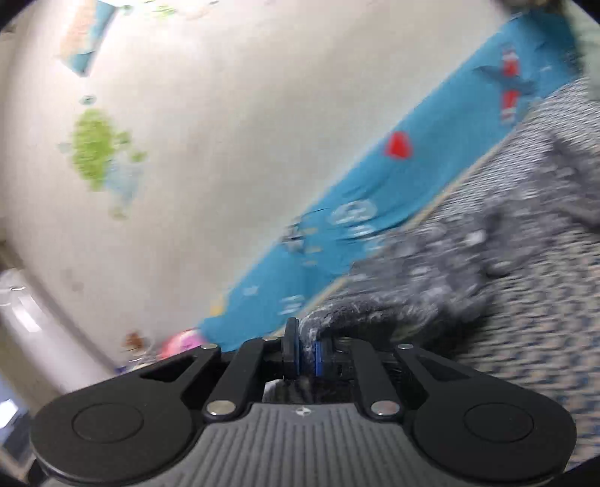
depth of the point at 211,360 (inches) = 3
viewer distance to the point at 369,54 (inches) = 19
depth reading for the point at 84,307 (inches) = 50
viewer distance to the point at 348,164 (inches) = 25
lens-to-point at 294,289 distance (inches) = 28
